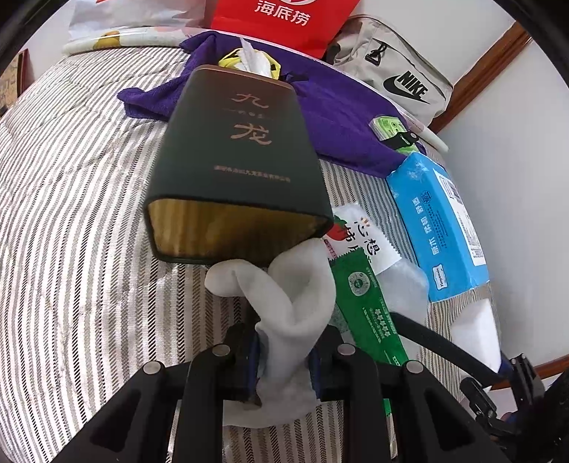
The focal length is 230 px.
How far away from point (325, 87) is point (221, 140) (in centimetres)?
31.6

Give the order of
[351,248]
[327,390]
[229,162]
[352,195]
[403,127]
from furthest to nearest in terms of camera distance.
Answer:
[403,127]
[352,195]
[351,248]
[229,162]
[327,390]

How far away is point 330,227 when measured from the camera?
0.10 m

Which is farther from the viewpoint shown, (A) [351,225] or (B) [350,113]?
(B) [350,113]

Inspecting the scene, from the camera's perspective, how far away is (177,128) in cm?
8.4

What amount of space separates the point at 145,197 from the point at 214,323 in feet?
0.25

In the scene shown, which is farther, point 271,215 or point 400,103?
point 400,103

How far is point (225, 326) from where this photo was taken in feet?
0.37

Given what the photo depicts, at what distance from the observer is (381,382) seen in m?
0.06

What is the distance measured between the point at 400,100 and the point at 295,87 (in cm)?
28.3

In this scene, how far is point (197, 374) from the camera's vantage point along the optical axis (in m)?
0.06

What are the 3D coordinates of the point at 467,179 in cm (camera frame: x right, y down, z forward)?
(57.1, -17.4, 52.5)

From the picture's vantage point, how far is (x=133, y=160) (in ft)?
0.44

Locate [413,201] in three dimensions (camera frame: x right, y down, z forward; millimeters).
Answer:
(140, -35, 217)

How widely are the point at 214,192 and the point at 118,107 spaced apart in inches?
7.32

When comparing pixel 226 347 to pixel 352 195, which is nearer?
pixel 226 347

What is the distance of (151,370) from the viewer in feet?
0.19

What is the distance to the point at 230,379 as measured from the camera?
0.208 ft

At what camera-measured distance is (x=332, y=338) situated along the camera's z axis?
0.282 ft

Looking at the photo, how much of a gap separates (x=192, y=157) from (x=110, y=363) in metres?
0.11

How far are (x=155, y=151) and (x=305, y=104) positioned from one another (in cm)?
19.3

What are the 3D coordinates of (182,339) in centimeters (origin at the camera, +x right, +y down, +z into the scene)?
(-5.3, 5.5, 10.0)

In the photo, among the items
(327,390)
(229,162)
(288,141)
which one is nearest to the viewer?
(327,390)
